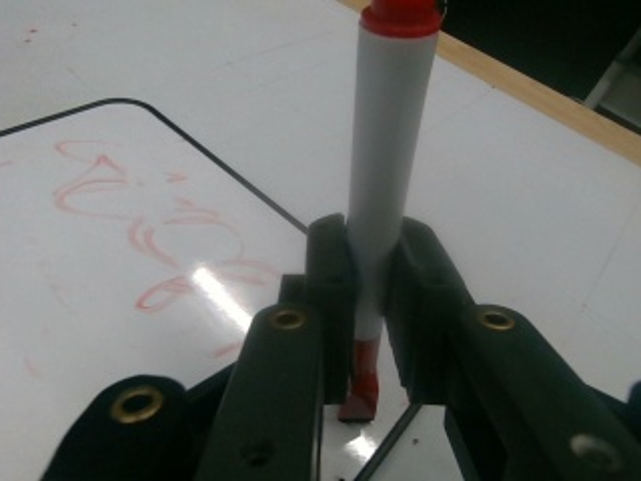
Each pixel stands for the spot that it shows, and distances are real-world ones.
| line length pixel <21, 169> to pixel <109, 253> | 6.0 centimeters |
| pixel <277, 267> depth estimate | 17.1 centimeters |
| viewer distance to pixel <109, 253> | 16.2 centimeters |
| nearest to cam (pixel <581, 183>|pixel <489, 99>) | Pixel <581, 183> |
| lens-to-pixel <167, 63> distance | 26.1 centimeters |
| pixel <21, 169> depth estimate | 18.1 centimeters |
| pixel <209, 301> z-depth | 15.6 centimeters |
